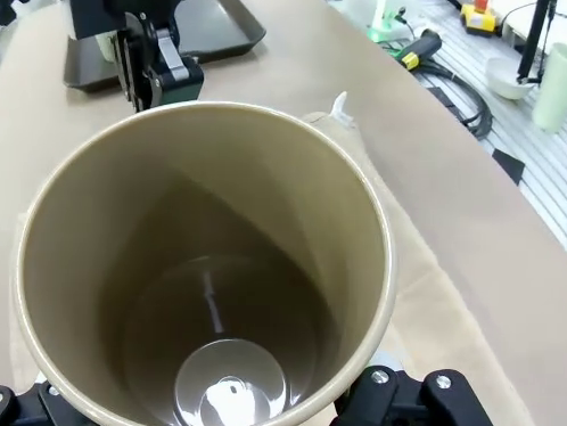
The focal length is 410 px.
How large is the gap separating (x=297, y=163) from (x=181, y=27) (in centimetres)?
58.2

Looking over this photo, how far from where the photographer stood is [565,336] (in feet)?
0.92

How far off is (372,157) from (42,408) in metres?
0.38

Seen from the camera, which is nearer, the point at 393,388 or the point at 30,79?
the point at 393,388

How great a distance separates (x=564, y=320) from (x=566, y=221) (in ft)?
1.05

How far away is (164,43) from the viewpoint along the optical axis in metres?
0.23

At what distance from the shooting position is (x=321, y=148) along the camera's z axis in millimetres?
110

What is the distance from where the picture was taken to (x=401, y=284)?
29.9 centimetres

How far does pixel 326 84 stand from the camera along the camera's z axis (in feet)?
1.62

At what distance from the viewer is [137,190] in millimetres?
127

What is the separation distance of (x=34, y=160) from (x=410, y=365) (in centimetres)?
43.7

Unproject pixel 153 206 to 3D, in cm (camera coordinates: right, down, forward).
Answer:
(-4.4, -0.2, 13.5)

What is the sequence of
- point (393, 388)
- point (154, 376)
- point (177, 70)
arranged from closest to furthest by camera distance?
point (393, 388), point (154, 376), point (177, 70)

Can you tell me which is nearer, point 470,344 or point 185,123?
point 185,123

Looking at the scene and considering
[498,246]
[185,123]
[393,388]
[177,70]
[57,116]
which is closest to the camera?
[393,388]

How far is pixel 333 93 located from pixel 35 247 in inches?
17.21

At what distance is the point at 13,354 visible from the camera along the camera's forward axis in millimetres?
270

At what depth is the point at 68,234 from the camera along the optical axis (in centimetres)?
10.6

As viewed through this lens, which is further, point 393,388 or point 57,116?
point 57,116

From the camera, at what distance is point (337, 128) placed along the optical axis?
0.39m

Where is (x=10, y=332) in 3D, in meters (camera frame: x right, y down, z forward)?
(-0.225, 0.102, 0.282)

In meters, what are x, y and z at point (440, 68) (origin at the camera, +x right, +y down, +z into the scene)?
(0.325, -0.290, 0.771)

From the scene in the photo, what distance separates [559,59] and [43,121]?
806 millimetres
